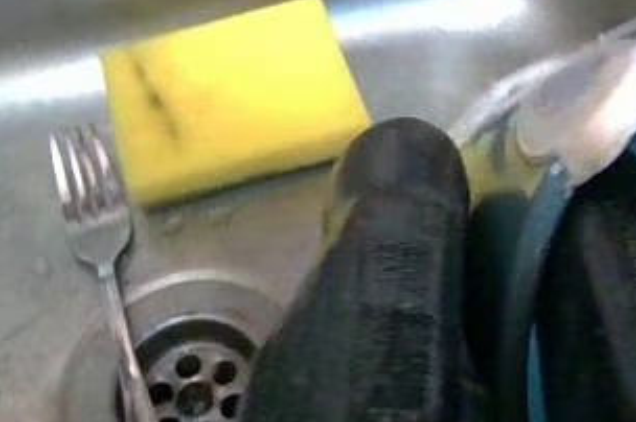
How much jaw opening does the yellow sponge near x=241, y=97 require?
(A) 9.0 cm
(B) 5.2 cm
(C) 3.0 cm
(A) 9.0 cm
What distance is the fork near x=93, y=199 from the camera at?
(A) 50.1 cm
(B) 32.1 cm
(B) 32.1 cm
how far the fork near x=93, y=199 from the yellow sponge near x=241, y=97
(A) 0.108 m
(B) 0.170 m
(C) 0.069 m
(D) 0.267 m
(C) 0.069 m
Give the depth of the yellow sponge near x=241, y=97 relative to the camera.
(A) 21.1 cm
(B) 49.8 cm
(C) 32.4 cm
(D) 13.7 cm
(C) 32.4 cm
